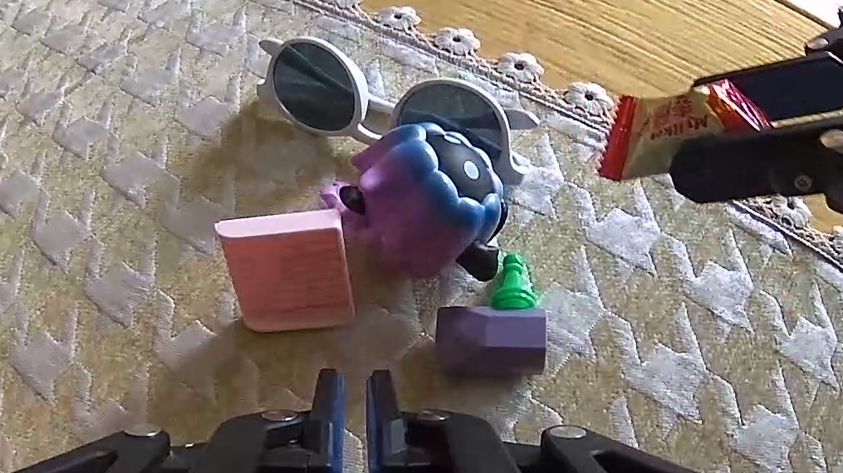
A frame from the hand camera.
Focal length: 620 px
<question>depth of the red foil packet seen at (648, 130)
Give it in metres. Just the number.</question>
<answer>0.154</answer>
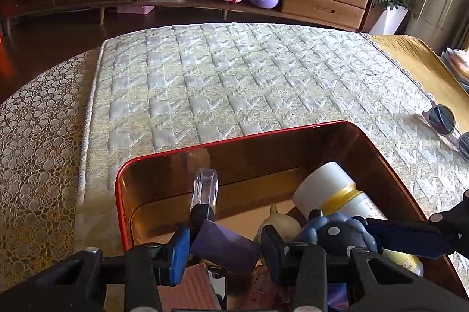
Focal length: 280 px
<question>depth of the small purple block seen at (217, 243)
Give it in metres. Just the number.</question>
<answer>0.141</answer>
